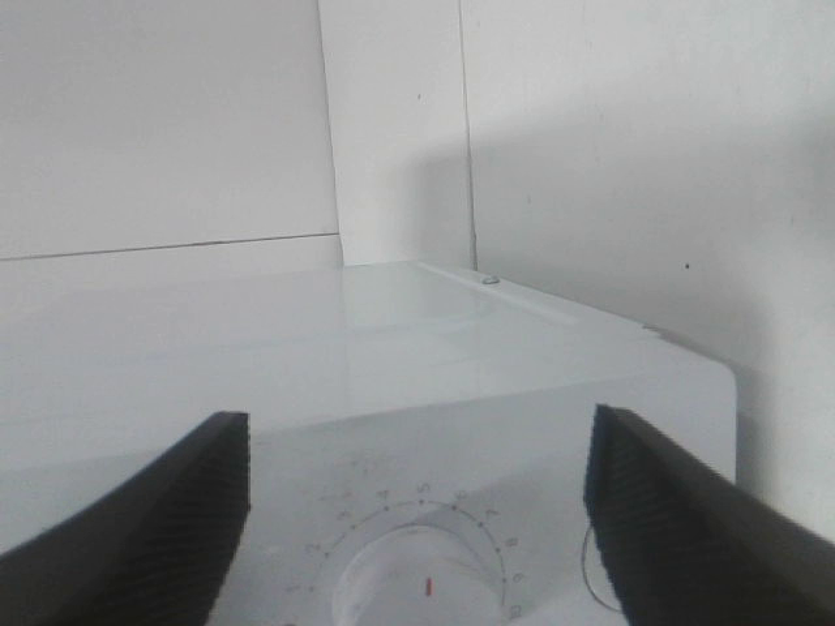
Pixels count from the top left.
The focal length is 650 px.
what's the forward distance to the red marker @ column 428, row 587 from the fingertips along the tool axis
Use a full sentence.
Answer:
Along the tool axis, the red marker @ column 428, row 587 sits beyond the tool tip by 0.6 cm.
